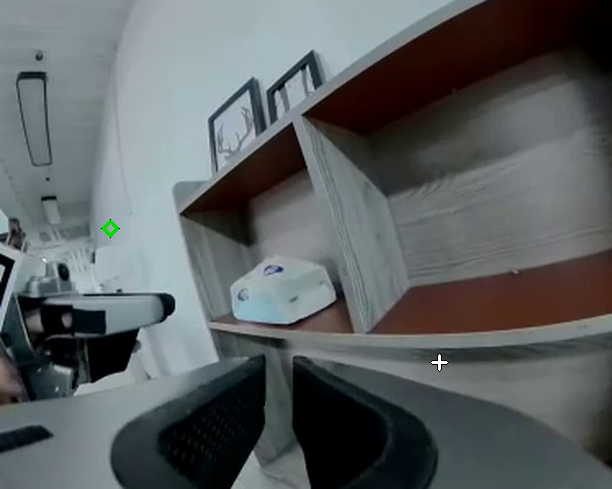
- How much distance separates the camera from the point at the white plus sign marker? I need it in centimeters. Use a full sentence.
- The range from the camera to the point at the white plus sign marker is 29.3 cm.
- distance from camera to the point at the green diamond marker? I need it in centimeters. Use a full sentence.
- Relative to the camera, the point at the green diamond marker sits at a depth of 176.7 cm.
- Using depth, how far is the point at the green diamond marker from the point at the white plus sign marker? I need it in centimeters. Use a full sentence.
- distance from the point at the green diamond marker to the point at the white plus sign marker is roughly 240.6 cm
